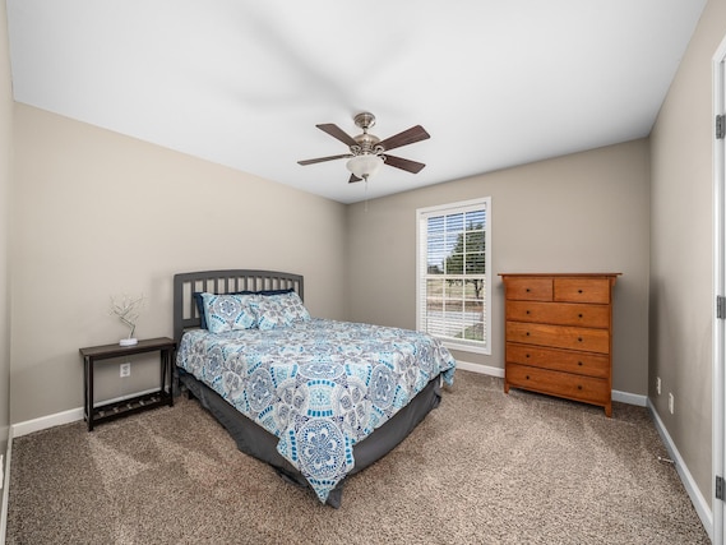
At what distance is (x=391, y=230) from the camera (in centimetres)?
476

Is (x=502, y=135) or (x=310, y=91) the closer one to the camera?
(x=310, y=91)

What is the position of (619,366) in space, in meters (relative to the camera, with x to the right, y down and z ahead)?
(2.47, 0.91, 3.07)

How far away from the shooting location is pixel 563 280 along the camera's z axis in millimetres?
2958

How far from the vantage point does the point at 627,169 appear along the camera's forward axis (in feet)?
9.90

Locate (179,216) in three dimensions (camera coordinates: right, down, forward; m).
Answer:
(-1.90, -0.58, 3.30)

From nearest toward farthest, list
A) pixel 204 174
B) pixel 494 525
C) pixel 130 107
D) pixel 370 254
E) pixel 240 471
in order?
pixel 494 525 < pixel 240 471 < pixel 130 107 < pixel 204 174 < pixel 370 254

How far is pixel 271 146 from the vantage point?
3.15 meters

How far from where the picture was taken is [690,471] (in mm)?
1772

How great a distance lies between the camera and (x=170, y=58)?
193cm

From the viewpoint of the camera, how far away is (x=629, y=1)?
1546mm

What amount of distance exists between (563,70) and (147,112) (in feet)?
10.0

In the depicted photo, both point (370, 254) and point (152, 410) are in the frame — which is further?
point (370, 254)

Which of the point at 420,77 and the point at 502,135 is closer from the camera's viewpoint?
the point at 420,77

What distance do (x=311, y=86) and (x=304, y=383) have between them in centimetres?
194

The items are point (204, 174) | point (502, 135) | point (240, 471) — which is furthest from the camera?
point (204, 174)

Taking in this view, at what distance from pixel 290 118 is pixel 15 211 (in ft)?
7.07

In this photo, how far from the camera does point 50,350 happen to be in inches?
98.9

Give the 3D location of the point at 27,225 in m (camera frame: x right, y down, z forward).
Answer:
(-2.55, -0.36, 2.42)

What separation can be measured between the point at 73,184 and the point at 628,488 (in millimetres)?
4464

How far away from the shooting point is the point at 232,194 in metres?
3.77

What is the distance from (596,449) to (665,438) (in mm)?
523

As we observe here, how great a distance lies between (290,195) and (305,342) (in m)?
2.51
